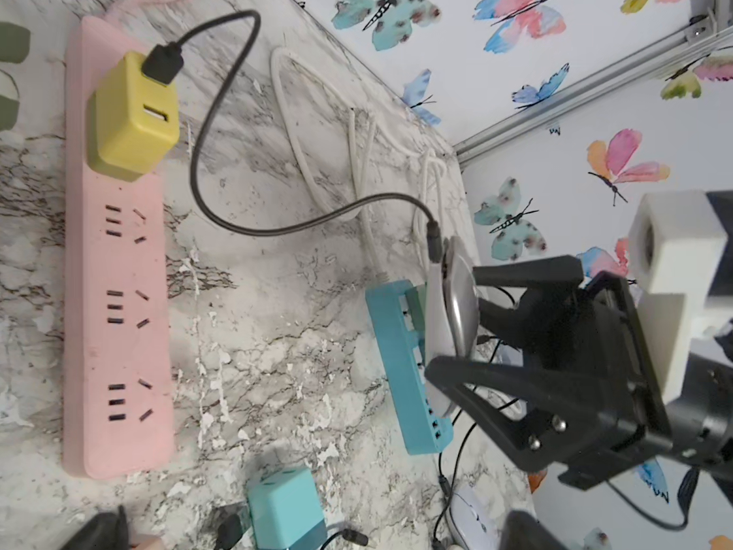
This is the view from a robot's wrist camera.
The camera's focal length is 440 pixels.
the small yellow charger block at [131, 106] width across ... 5 cm
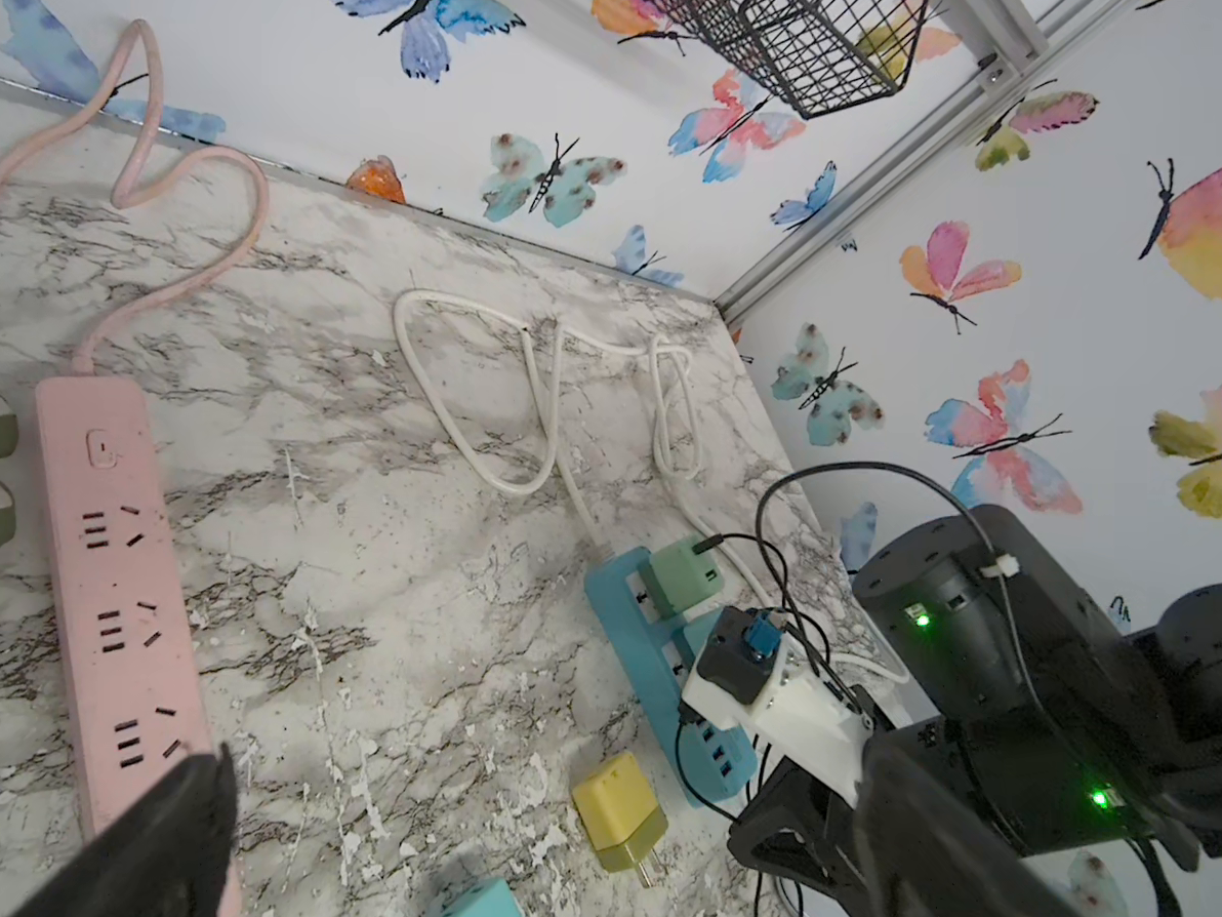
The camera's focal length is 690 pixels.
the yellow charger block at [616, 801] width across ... 4 cm
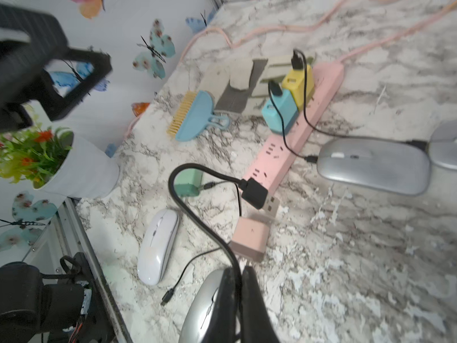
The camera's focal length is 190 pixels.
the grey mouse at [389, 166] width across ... 6 cm
